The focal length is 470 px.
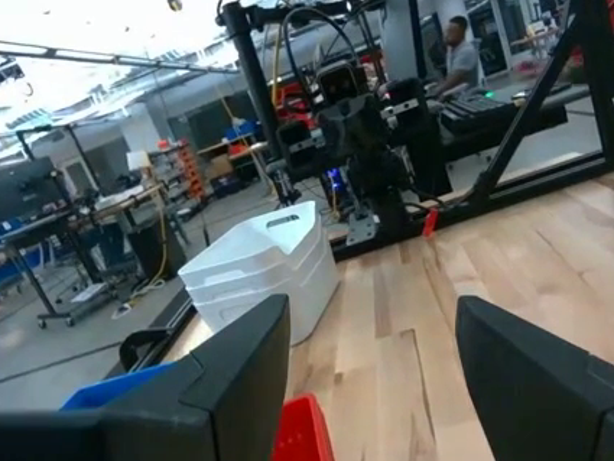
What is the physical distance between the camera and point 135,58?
4.754 m

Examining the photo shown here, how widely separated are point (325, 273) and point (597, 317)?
0.325 m

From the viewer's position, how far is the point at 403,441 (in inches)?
13.18

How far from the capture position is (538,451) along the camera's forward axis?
0.071 meters

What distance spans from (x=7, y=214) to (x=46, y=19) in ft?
6.175

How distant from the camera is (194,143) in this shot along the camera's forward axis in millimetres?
4891

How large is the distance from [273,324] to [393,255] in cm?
57.8

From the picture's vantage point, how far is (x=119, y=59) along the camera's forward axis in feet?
15.515

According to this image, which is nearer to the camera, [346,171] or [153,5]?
[346,171]

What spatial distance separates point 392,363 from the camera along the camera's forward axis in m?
0.425

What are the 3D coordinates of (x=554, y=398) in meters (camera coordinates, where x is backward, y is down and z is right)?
(-0.066, 0.024, 0.036)

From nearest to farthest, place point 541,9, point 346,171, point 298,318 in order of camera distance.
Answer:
1. point 298,318
2. point 346,171
3. point 541,9

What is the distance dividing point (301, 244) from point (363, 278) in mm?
104

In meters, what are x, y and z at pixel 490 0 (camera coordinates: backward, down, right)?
(-3.945, -1.980, 1.581)

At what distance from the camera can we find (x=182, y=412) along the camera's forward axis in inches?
2.27

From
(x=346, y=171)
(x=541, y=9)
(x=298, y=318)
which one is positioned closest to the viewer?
(x=298, y=318)

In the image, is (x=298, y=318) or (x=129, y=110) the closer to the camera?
(x=298, y=318)

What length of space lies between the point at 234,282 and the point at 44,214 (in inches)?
167.46

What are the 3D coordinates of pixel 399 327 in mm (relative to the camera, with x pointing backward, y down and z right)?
(-475, 99, 95)

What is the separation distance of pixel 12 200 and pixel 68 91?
1321mm

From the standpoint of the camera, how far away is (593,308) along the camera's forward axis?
377 mm

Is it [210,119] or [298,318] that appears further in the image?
[210,119]

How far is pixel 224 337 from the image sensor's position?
0.269 feet
